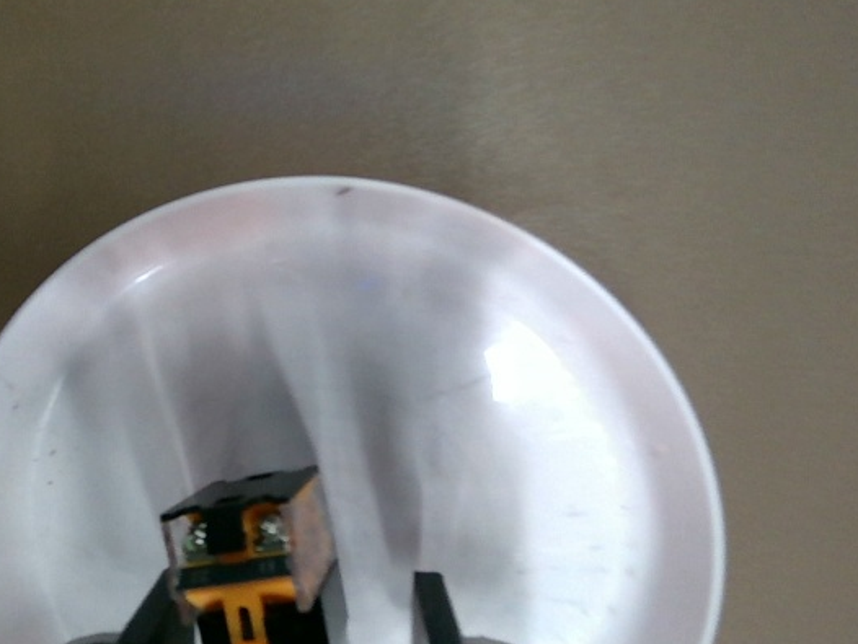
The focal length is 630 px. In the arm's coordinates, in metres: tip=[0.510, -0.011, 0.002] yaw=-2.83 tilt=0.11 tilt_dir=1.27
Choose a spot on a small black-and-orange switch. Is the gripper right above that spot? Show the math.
Small black-and-orange switch: pixel (255, 594)
Going straight down, the gripper lands at: (306, 605)
Error right in the picture ≈ -0.007 m
Error up in the picture ≈ 0.020 m
Picture right, in the arm's axes = (cos(yaw), sin(yaw)) = (cos(-2.83), sin(-2.83)) = (-0.952, -0.307)
Picture up, in the arm's axes = (-sin(yaw), cos(yaw)) = (0.307, -0.952)
Move = error right × picture right + error up × picture up = -0.007 × (-0.952, -0.307) + 0.020 × (0.307, -0.952) = (0.013, -0.017) m
Goal = tip + move = (0.510, -0.011) + (0.013, -0.017) = (0.523, -0.028) m
Distance to move = √(0.013² + (-0.017)²) = 0.021 m
Lined up (within 0.02 m)? 0.021 ≥ 0.02, so no
